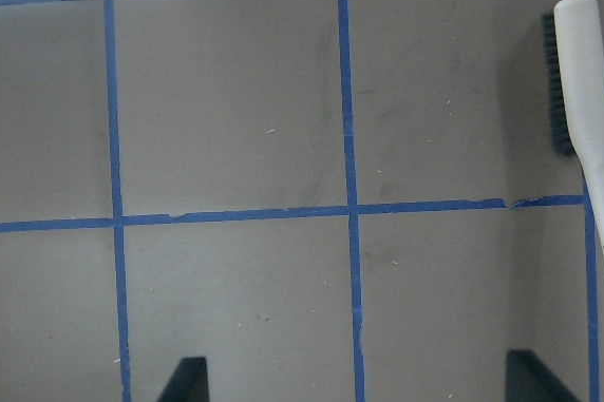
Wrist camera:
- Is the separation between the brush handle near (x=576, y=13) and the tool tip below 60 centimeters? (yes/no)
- Yes.
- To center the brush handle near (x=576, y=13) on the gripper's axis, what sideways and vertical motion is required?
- Right by 21.7 centimeters and up by 18.5 centimeters.
